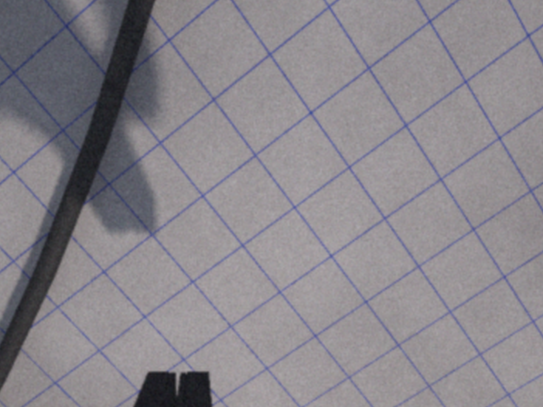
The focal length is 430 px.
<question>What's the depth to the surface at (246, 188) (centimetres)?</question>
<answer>Approximately 13 centimetres.</answer>
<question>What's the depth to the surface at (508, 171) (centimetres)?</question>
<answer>Approximately 14 centimetres.</answer>
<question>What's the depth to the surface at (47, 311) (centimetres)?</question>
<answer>Approximately 13 centimetres.</answer>
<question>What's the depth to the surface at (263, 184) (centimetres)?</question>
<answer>Approximately 13 centimetres.</answer>
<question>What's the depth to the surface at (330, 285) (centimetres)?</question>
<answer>Approximately 14 centimetres.</answer>
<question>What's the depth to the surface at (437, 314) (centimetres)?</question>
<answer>Approximately 15 centimetres.</answer>
